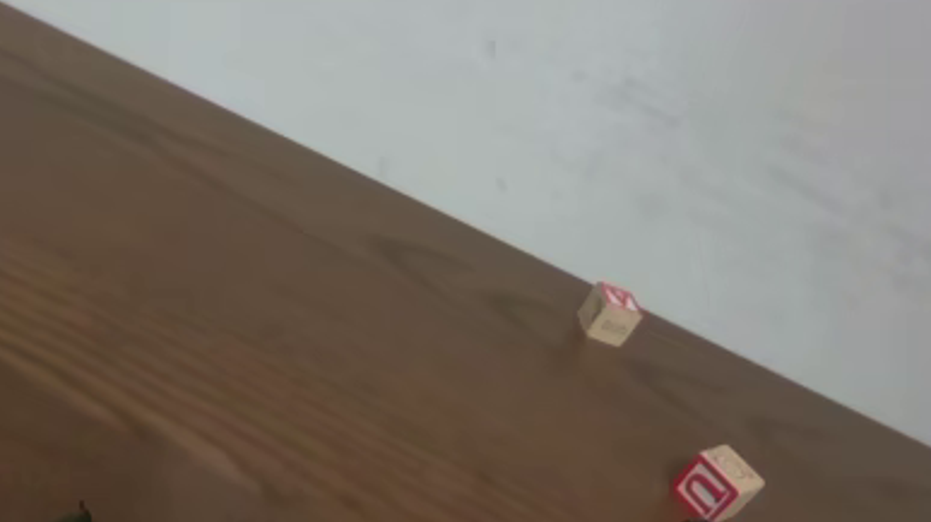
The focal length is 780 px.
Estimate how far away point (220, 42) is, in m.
0.576
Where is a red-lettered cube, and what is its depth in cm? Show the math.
Position in the image: (614, 313)
Edge pixels: (593, 341), (624, 289)
Span in the image = √((624 − 593)² + (341 − 289)²) = 61 px
Real span ≈ 4.1 cm
Depth = focal length × real span ÷ span in the image = 780 × 4.1 ÷ 61 = 52.4 cm
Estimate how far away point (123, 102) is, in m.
0.540
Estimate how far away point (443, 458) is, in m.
0.375
